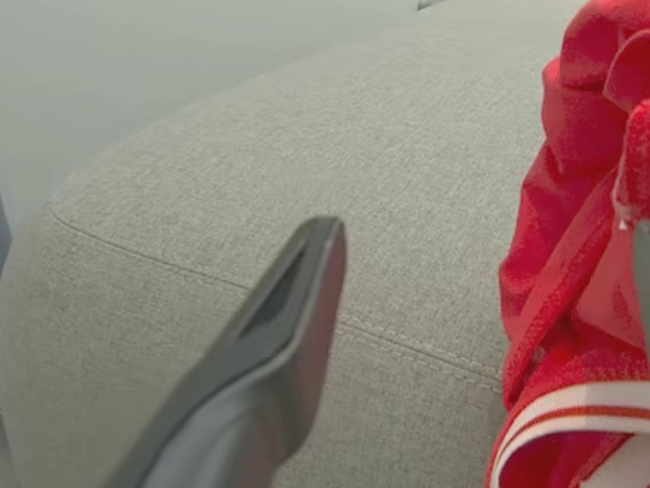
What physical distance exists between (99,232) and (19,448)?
6.71 inches

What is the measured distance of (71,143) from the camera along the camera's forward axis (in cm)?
79.3

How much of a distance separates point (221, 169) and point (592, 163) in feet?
0.928

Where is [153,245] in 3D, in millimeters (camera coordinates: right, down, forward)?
(-89, 0, 416)

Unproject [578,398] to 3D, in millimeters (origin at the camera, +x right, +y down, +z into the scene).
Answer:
(71, 43, 196)

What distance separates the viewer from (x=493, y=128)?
1.573ft

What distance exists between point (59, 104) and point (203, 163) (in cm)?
37.3

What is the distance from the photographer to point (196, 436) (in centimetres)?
7.6

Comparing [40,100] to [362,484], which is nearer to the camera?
[362,484]

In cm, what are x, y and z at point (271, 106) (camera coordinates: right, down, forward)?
(-3.5, -9.8, 52.1)

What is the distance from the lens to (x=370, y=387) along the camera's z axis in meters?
0.348

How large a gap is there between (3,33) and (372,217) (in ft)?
1.497

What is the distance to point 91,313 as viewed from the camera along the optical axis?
42.4cm

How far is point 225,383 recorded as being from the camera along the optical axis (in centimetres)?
8.1

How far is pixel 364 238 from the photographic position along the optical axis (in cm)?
39.0

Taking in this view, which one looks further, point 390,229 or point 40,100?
point 40,100

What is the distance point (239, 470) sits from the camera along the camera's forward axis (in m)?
0.076

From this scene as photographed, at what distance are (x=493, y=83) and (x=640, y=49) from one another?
415 millimetres

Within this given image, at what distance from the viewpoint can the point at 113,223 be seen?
0.433m

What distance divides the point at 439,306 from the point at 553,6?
0.592 metres
